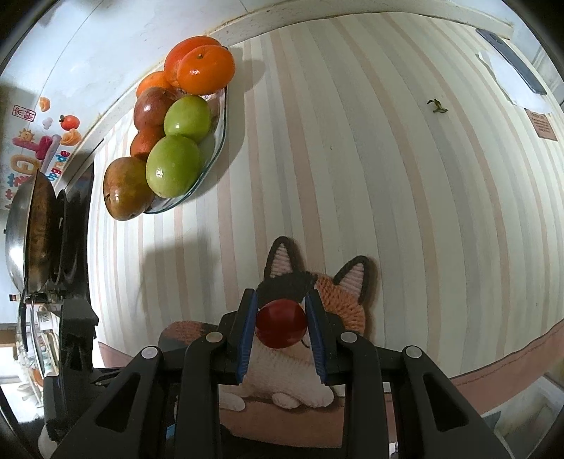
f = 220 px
> Is the spot at pixel (398, 272) in front of the spot at pixel (201, 139), as seen from the camera? Answer yes or no.
Yes
> Depth of the spot at pixel (117, 250) from the viewer in meters?
0.271 m from the camera.
> What distance is the spot at pixel (193, 292) from the camera at in meters?
Close to 0.212 m.
> Along the camera's depth axis, how much farther is the spot at pixel (287, 316) than the spot at pixel (321, 367) in meters?
by 0.043 m
> Between the spot at pixel (117, 250) and the spot at pixel (193, 292), what's the distance in meters?
roughly 0.178 m
> Length of the straight line joining the spot at pixel (201, 139) and the spot at pixel (398, 272) in meters?
Straight line: 0.224 m.
> Camera-to-spot at pixel (328, 358) range in meters?
Roughly 0.071 m.
